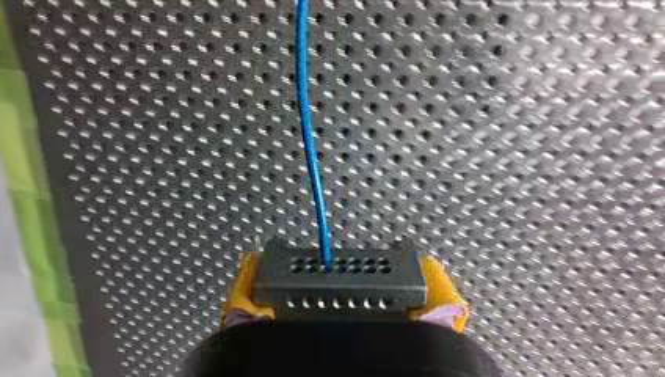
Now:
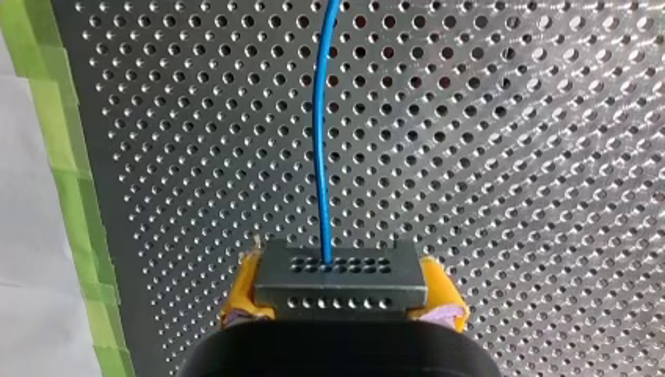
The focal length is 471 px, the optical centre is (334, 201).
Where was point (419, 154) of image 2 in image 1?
[405, 153]
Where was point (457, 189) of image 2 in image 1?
[441, 188]
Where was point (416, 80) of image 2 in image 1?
[404, 79]
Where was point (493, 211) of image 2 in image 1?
[477, 209]
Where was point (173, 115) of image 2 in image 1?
[151, 113]
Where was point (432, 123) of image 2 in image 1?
[418, 121]
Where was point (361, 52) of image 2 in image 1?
[349, 50]
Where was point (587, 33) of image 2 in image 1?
[577, 32]
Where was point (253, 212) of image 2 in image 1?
[234, 214]
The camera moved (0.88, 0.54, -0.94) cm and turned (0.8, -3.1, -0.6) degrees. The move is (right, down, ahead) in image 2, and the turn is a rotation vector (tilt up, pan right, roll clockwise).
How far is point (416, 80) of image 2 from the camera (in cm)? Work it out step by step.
Same point in image 1: (404, 79)
Lens distortion: small
With the camera's turn undone = (404, 79) rotated by (-0.8, 3.1, 0.6) degrees = (431, 86)
Shift in x = 431 − 416 = 15 px
Pixels from centre = 431 − 334 = 97 px
Depth = (focal length × move right − pixels from centre × move ahead) ÷ shift = (471 × 0.88 − 97 × (-0.94)) ÷ 15 = (414.48 − (-91.18)) ÷ 15 = 505.66 ÷ 15 = 33.7 cm
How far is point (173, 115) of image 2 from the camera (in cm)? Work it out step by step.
Same point in image 1: (151, 113)
Lens distortion: small
With the camera's turn undone = (151, 113) rotated by (-0.8, 3.1, 0.6) degrees = (181, 120)
Shift in x = 181 − 173 = 8 px, too small to triangulate
Depth ≈ 38.3 cm
